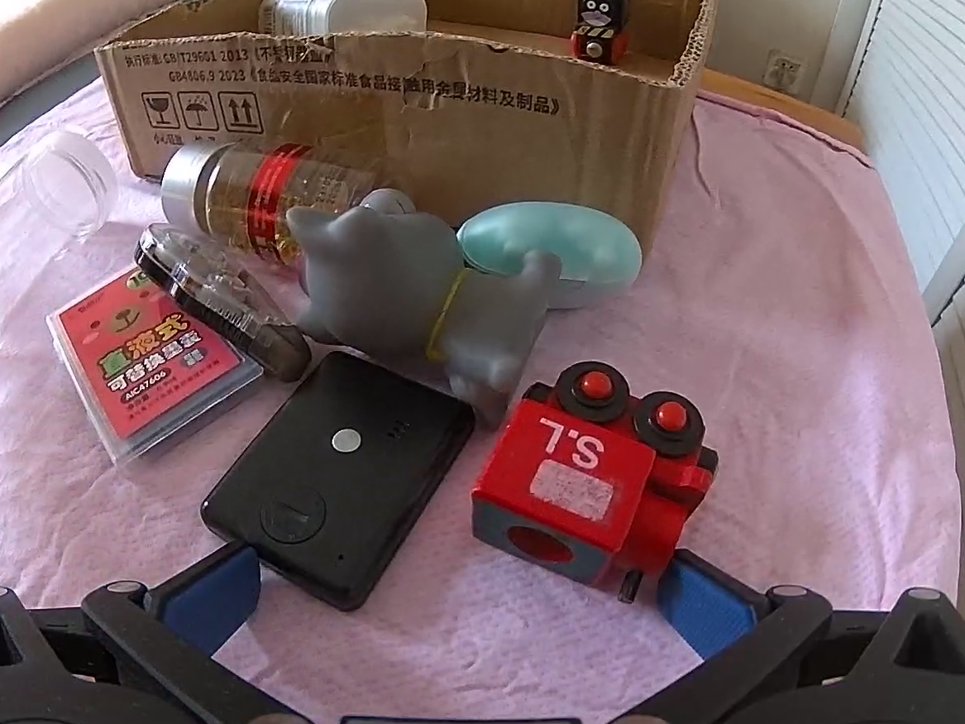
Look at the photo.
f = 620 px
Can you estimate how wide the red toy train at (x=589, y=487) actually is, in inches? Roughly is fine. I'd estimate 2 inches.
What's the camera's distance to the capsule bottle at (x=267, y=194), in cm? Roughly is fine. Approximately 19 centimeters.
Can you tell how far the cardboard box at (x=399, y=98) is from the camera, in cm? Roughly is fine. Its depth is about 19 centimeters.
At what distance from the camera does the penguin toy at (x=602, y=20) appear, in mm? Its depth is about 296 millimeters.
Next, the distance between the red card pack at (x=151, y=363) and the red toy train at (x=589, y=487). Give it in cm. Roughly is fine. About 14 centimeters apart.
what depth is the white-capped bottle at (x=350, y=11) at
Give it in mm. 253 millimeters or so.
